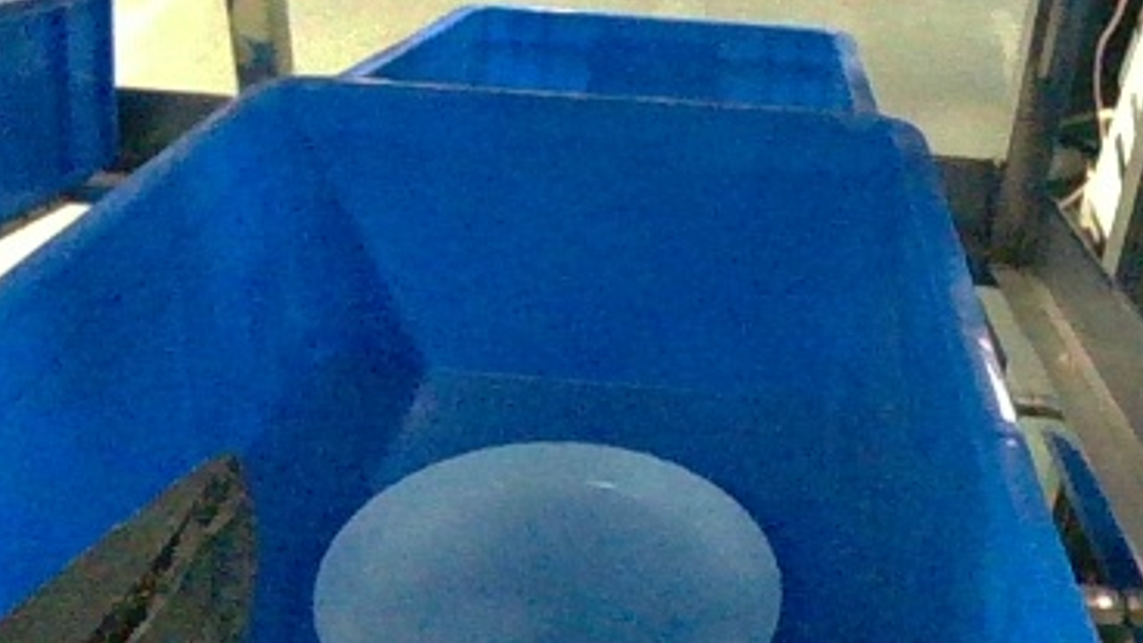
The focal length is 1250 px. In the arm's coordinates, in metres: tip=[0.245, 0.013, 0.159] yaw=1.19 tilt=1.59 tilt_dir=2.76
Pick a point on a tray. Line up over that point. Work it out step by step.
Tray: pixel (545, 607)
Spot straight below the gripper: below the picture
Error right in the picture: about -0.048 m
Error up in the picture: about 0.298 m
Picture right, in the arm's axes = (cos(yaw), sin(yaw)) = (cos(1.19), sin(1.19)) = (0.372, 0.928)
Picture up, in the arm's axes = (-sin(yaw), cos(yaw)) = (-0.928, 0.372)
Move = error right * picture right + error up * picture up = -0.048 * (0.372, 0.928) + 0.298 * (-0.928, 0.372) = (-0.294, 0.066) m
New position = tip + move = (0.245, 0.013) + (-0.294, 0.066) = (-0.049, 0.079) m
Length of the move = sqrt((-0.294)^2 + 0.066^2) = 0.301 m
Lined up to begin with (within 0.02 m)? 0.301 >= 0.02, so no
